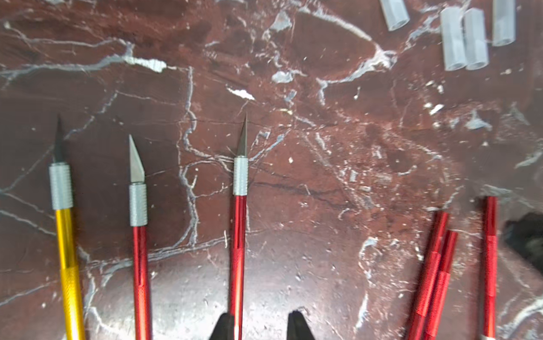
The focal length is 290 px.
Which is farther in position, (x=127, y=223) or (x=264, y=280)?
(x=264, y=280)

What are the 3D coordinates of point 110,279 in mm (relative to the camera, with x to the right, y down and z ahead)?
(-84, 53, 145)

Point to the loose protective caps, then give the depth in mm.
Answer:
[476, 39], 211 mm

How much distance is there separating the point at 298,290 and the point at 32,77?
0.179 m

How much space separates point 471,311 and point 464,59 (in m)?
0.171

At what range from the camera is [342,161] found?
187mm

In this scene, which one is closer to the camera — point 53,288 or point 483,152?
point 53,288

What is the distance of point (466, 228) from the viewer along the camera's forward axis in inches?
8.64

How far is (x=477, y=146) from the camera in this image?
222 millimetres

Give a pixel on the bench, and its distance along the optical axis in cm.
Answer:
(294, 137), 17.7 cm

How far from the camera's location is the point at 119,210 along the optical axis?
0.480ft

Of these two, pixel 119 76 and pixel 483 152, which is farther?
pixel 483 152

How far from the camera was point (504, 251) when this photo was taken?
23.2cm

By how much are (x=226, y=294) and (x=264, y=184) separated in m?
0.063

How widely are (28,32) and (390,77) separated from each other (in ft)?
0.692

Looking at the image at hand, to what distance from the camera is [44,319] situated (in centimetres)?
13.6

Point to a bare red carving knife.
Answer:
[238, 252]

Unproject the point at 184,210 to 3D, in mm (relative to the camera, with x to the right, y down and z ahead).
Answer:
(-49, 21, 156)

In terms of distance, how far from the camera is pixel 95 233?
143 mm

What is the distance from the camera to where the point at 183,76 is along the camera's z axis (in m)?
0.156
